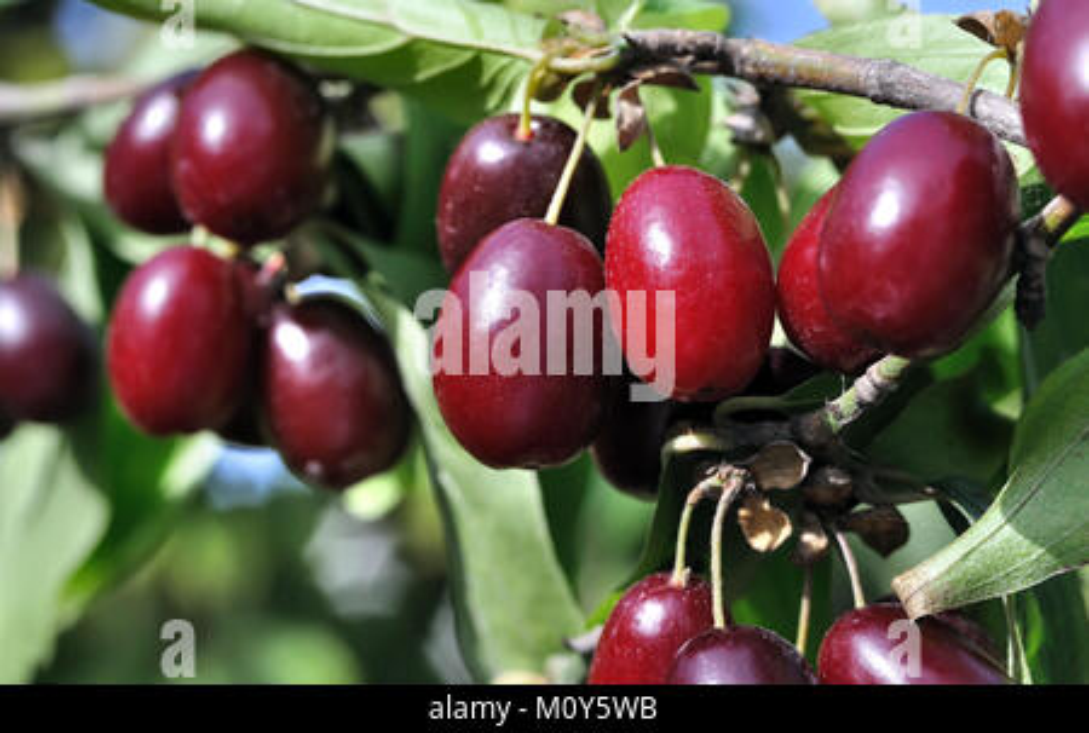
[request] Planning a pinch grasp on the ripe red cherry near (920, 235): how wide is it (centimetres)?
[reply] 1.4
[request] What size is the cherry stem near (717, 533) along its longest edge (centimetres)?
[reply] 1.4
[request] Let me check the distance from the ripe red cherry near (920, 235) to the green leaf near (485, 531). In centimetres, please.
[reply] 8.4
